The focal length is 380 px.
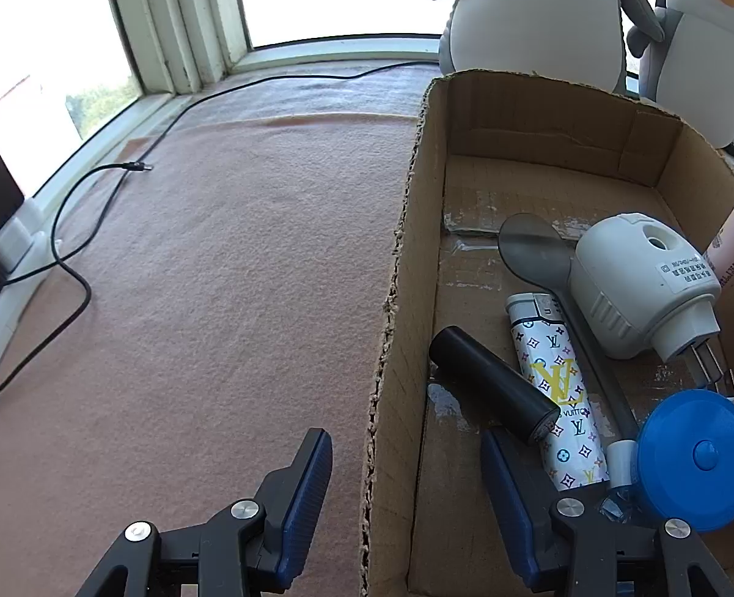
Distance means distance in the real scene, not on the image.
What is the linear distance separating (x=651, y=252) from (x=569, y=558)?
0.352ft

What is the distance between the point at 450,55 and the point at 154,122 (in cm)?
34.4

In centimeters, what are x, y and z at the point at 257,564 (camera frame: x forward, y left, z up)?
(6.2, 2.5, -5.4)

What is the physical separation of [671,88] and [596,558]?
0.403 m

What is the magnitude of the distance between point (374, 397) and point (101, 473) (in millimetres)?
153

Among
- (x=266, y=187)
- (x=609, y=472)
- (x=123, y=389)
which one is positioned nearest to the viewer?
(x=609, y=472)

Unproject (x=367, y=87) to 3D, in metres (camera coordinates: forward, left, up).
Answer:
(0.342, 0.004, 0.215)

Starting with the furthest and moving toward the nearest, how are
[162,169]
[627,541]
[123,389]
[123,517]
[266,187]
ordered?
[162,169] > [266,187] > [123,389] > [123,517] > [627,541]

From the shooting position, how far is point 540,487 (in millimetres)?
77

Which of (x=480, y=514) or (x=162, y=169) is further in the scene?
(x=162, y=169)

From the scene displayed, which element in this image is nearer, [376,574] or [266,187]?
[376,574]

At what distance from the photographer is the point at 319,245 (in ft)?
0.651

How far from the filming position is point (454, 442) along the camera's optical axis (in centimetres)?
12.3

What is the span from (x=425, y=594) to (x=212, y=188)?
0.271m

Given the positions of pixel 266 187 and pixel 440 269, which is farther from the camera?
pixel 266 187

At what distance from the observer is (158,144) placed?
331 millimetres

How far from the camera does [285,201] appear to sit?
0.745 ft

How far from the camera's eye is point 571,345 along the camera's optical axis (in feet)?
0.427

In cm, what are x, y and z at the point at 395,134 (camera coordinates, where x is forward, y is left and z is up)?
(26.7, -1.9, 12.5)

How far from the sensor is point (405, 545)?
0.093 metres

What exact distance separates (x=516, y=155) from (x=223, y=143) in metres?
0.238

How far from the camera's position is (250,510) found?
75 millimetres

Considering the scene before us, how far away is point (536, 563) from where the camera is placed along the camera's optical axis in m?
0.057
